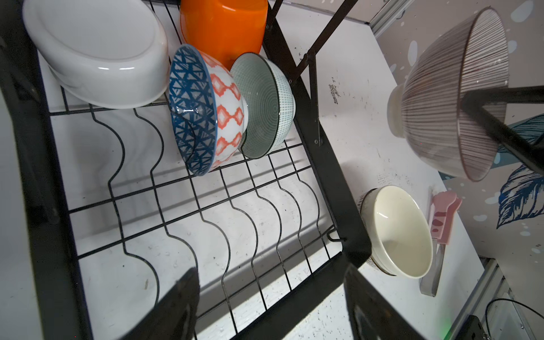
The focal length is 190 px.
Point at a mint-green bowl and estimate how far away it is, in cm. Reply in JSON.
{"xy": [262, 105], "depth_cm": 23.6}
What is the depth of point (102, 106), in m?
0.19
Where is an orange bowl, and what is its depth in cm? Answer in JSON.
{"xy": [224, 26], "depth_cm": 22.5}
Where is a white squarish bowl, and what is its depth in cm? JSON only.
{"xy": [100, 59], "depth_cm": 16.2}
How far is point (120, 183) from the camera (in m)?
0.20
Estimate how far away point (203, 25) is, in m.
0.23
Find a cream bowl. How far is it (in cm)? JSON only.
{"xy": [400, 232], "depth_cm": 30.6}
